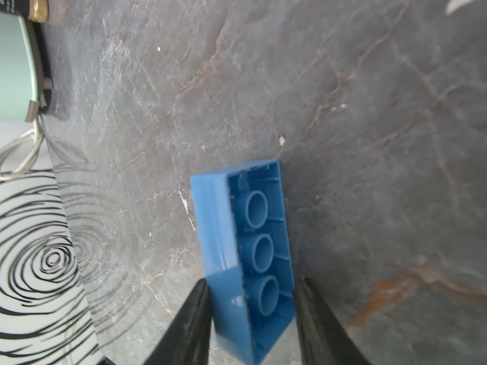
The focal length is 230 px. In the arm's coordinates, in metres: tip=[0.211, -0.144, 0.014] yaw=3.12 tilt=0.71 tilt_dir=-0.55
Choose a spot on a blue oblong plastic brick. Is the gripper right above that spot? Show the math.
Blue oblong plastic brick: pixel (244, 238)
Where the gripper would land: (250, 291)
Gap right in the picture ≈ 0.001 m
Gap up in the picture ≈ 0.025 m
Picture right, in the arm's axes = (cos(yaw), sin(yaw)) = (cos(3.12), sin(3.12)) = (-1.000, 0.022)
Picture up, in the arm's axes = (-sin(yaw), cos(yaw)) = (-0.022, -1.000)
Move = gap right · picture right + gap up · picture up = 0.001 · (-1.000, 0.022) + 0.025 · (-0.022, -1.000) = (-0.002, -0.025) m
Target = tip + move = (0.211, -0.144) + (-0.002, -0.025) = (0.209, -0.169) m
Distance to move = √((-0.002)² + (-0.025)²) = 0.025 m
Lined up (within 0.02 m)? 0.025 ≥ 0.02, so no
